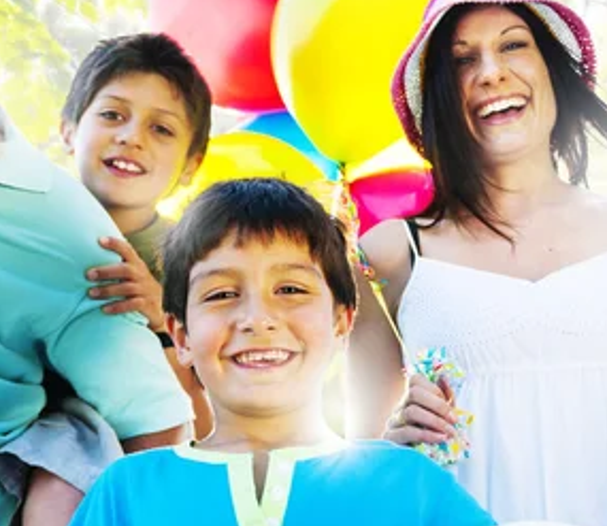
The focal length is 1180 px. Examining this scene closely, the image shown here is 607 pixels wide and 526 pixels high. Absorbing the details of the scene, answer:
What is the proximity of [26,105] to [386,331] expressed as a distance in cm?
322

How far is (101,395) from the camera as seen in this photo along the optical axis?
237cm

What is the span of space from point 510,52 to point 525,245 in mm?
435

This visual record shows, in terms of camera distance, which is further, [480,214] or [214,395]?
[480,214]

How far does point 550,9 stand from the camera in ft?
8.61

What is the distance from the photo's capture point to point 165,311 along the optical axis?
85.5 inches

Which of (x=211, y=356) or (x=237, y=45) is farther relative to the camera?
(x=237, y=45)

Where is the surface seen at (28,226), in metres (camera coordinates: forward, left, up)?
(2.36, 0.54, 0.07)

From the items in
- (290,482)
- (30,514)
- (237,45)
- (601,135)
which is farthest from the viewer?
(237,45)

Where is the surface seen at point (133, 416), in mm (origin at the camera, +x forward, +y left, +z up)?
(2364, 340, -307)

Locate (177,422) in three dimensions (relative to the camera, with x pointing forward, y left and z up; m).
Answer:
(2.41, 0.26, -0.33)

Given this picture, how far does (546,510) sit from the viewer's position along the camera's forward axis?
7.51 feet

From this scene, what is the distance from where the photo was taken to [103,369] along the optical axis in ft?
7.81

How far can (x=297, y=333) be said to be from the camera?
1937 mm

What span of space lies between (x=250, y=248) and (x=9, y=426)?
699 mm

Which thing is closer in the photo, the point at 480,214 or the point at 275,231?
the point at 275,231

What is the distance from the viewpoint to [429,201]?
2.80m

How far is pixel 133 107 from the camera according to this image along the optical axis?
3125 millimetres

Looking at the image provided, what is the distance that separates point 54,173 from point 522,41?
3.45ft

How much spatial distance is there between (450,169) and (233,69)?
3.30 ft

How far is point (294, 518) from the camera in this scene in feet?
5.70

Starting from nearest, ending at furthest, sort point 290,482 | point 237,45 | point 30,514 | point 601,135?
point 290,482
point 30,514
point 601,135
point 237,45

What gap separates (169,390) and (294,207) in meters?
0.55
